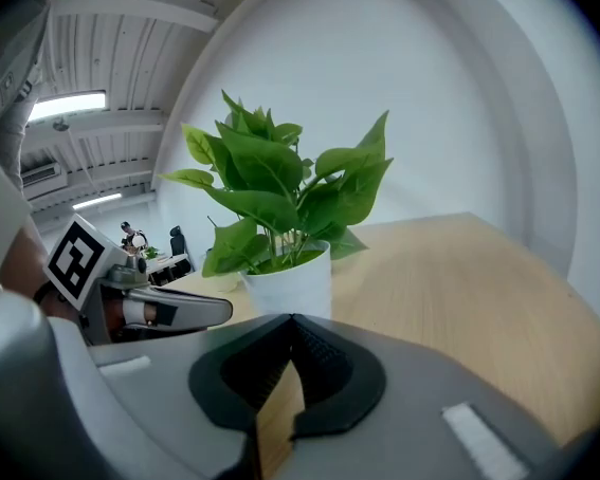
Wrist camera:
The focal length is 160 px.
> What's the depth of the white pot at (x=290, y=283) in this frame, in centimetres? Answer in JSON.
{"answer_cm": 14.3}
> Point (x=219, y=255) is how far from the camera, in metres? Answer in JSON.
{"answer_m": 0.134}
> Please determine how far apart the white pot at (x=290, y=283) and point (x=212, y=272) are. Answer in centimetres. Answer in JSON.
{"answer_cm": 7.5}
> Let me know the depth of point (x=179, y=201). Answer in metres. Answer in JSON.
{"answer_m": 2.074}
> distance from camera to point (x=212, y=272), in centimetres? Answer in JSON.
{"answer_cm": 13.7}
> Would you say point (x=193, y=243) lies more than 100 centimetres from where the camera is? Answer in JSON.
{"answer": true}
